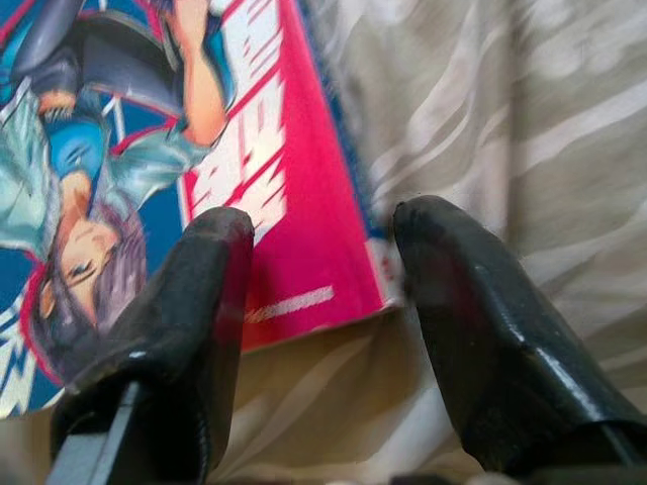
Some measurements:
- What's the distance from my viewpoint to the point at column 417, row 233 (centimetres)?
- about 9.2 cm
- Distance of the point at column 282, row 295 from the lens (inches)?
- about 4.0 in
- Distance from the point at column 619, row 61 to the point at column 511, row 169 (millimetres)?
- about 33 mm
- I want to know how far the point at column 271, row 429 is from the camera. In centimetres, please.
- about 10.9 cm
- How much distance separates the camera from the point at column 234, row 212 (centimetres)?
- about 10.2 cm
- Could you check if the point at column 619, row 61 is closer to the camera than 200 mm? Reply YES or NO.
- YES
